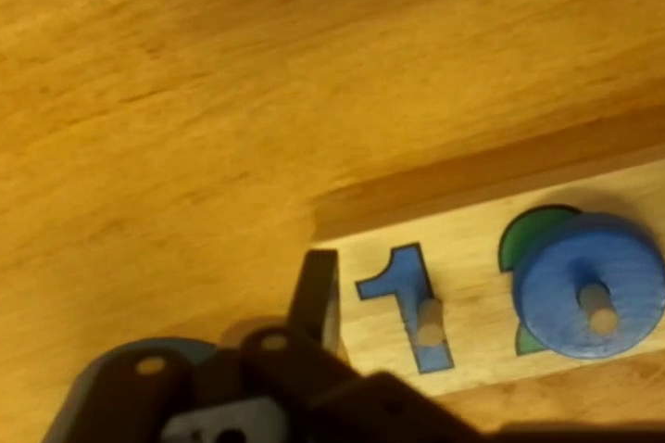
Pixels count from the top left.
Relative to the camera, the blue disk sits at a depth of 6.5 inches.
The image puts the pale number board at a depth of 7.1 inches.
From the image, the width of the blue disk is estimated at 1.5 inches.
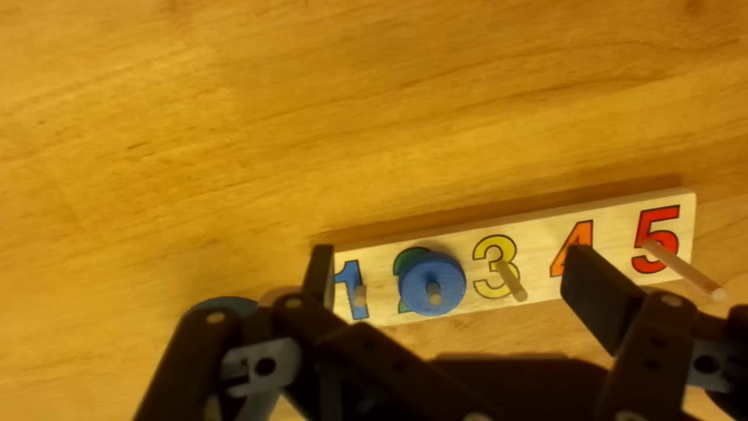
Relative to the camera, the pale wooden strip sits at a depth of 9.4 inches.
The image puts the blue disk at a depth of 9.4 inches.
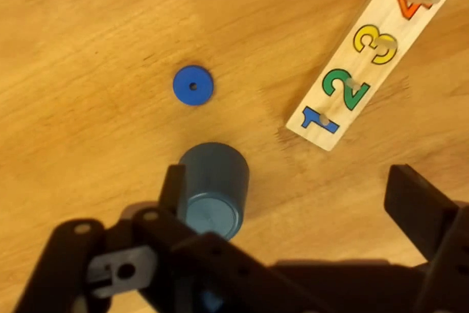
Relative to the camera, the blue disk sits at a depth of 13.9 inches.
The image puts the pale wooden strip at a depth of 13.7 inches.
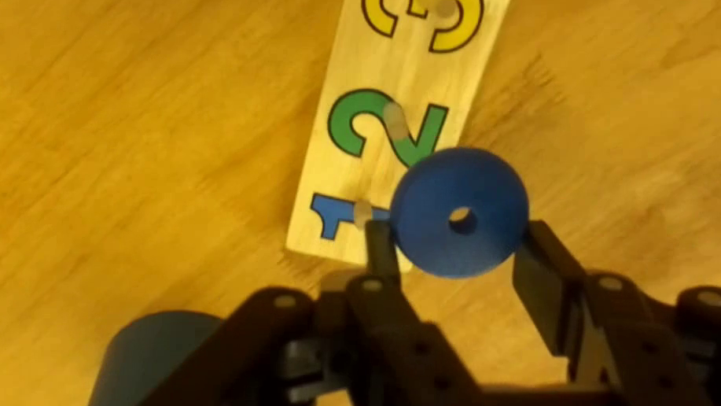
Relative to the camera, the numbered board sits at a depth of 8.4 inches.
The image puts the counter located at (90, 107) at a depth of 8.5 inches.
